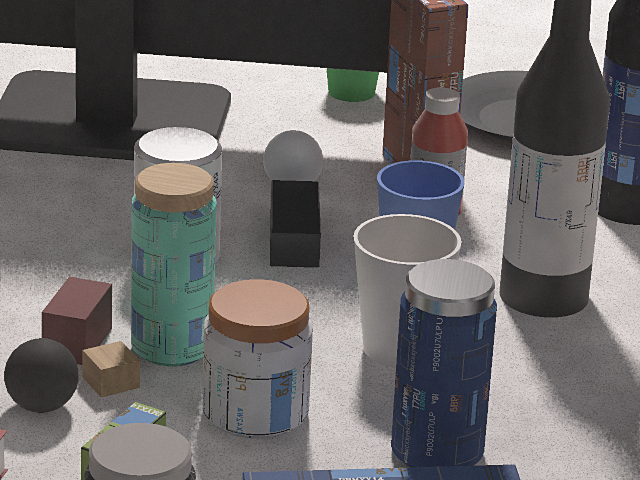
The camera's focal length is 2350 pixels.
Can you tell me whether the box @ (x=420, y=64) or the block @ (x=111, y=369) is closer to the camera?
Answer: The block
Tell me how much more distant point (x=76, y=15) is than the jar @ (x=172, y=262). Roughly is fine.
Answer: 37 cm
When you look at this photo, can you tell me which of the two, point (x=218, y=45) or point (x=110, y=383), is positioned farther away from the camera that took it?
Answer: Point (x=218, y=45)
Determine whether point (x=174, y=204) or point (x=222, y=105) is closer to the camera.
Answer: Point (x=174, y=204)
How far is the block @ (x=111, y=369) to the jar @ (x=172, y=262)? Roughly is fine.
Answer: 10 cm
From the camera, how far is point (x=247, y=1)? Roughly is fine.
Answer: 220 cm
Does point (x=120, y=253) lie beyond 380 cm of the camera?
Answer: No
How far apart are point (x=218, y=45) and the box @ (x=420, y=64) in real space, point to point? Roughly is fine.
Answer: 21 cm
